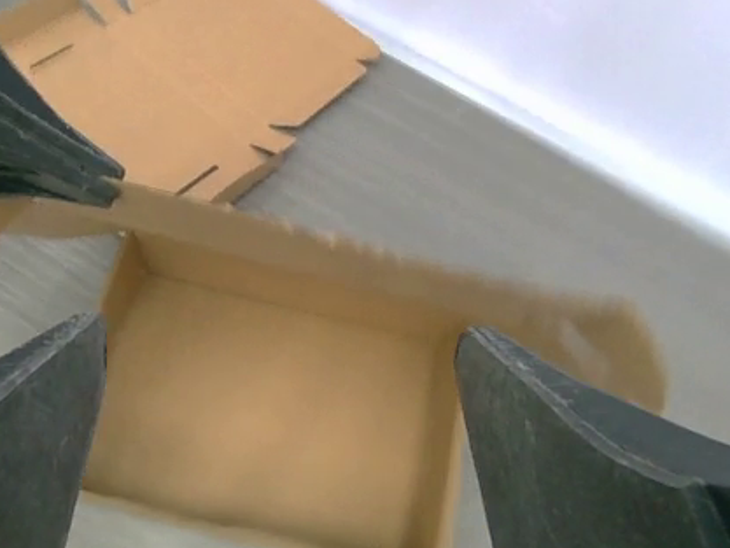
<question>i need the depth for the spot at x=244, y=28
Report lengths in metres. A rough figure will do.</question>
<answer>0.65 m</answer>
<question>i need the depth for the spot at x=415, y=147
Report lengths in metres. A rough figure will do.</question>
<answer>0.65 m</answer>
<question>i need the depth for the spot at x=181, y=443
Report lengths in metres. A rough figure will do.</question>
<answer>0.48 m</answer>
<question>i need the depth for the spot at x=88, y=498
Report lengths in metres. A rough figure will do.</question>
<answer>0.45 m</answer>
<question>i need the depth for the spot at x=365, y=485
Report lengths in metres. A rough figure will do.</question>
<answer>0.51 m</answer>
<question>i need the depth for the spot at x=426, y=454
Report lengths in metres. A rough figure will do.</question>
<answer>0.53 m</answer>
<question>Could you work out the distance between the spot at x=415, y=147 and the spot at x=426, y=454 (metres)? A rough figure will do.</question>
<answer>0.28 m</answer>
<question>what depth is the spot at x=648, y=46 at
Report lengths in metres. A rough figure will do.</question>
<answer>0.60 m</answer>
